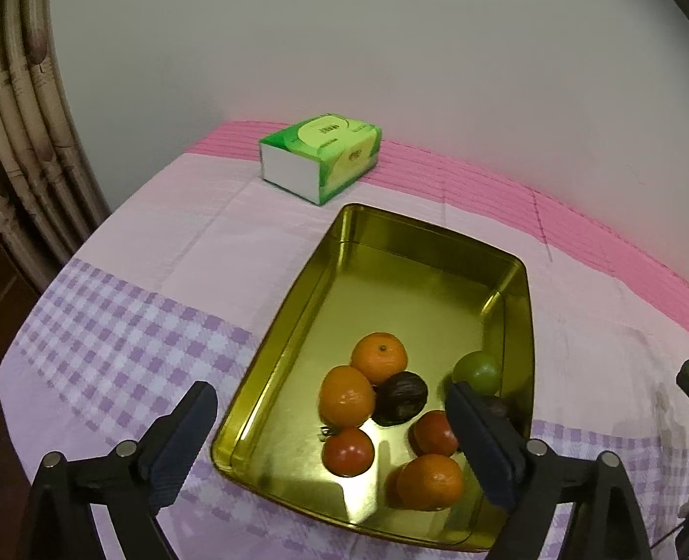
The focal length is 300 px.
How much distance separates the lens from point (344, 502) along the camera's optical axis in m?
0.154

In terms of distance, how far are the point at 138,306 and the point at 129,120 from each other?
658 mm

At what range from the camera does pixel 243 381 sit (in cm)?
15.5

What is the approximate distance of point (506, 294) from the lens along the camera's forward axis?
26.2cm

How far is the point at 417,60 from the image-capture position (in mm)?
355

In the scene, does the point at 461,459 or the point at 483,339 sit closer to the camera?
the point at 461,459

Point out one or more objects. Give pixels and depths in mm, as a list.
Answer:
- gold tray [284,321]: 196 mm
- green tissue box [321,156]: 298 mm

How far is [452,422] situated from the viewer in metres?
0.100

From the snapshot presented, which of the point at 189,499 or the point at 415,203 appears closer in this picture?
the point at 189,499

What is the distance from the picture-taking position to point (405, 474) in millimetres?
148

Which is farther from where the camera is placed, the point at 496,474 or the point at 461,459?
the point at 461,459

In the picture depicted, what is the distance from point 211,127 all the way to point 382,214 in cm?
49.3

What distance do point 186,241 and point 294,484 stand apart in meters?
0.255

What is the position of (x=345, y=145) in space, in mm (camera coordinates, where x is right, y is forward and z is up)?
(3, 322, 154)

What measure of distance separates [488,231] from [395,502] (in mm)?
308

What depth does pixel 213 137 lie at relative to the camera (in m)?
0.460

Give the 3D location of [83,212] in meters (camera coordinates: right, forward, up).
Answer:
(-0.931, 0.768, 0.266)

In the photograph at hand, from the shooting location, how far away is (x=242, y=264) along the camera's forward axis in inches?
10.71
